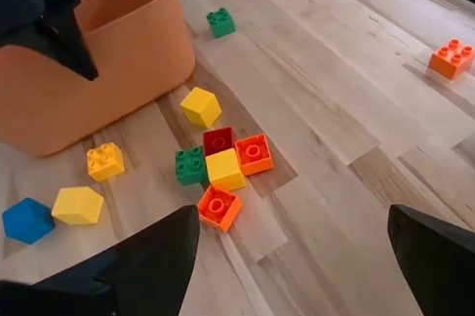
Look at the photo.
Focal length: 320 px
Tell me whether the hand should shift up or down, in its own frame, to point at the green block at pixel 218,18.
Move up.

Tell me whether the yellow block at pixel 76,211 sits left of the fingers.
Yes

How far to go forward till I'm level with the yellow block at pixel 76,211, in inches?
Close to 6.8 inches.

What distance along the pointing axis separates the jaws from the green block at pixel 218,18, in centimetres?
I'd say 38.9 centimetres.

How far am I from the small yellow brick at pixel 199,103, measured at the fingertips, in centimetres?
It measures 26.8 centimetres.

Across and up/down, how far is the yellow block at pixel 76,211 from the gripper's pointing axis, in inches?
You'd move 7.7 inches left and 3.7 inches down.

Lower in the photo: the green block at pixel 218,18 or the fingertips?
In the photo, the fingertips appear lower than the green block at pixel 218,18.

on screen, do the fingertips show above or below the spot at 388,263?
In the photo, the fingertips are above the spot at 388,263.

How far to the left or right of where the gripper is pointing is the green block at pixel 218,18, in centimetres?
It's 7.9 centimetres left.

